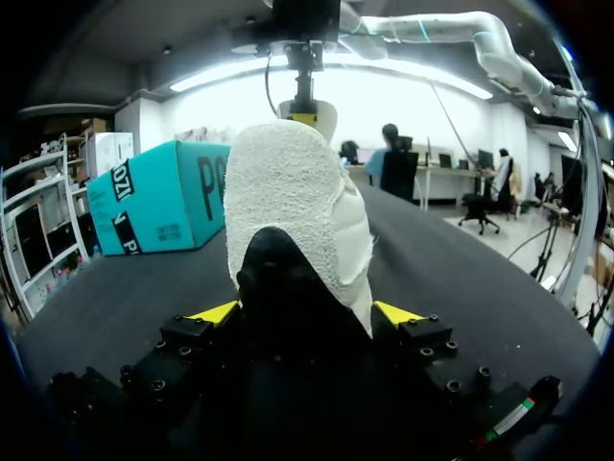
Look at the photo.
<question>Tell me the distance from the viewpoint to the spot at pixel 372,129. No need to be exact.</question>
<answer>2.8 meters</answer>
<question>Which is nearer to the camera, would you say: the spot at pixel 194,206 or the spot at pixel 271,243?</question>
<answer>the spot at pixel 271,243</answer>
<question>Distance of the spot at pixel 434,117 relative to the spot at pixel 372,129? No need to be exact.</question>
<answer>1.3 meters</answer>
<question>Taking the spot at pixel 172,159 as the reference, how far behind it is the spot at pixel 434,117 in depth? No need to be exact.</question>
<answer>2.4 meters</answer>
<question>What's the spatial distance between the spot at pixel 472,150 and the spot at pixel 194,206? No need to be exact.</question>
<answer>4.6 meters</answer>
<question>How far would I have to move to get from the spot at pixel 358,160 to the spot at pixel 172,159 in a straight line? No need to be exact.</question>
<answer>2.9 meters</answer>
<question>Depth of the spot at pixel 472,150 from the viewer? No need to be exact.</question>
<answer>2.8 meters</answer>
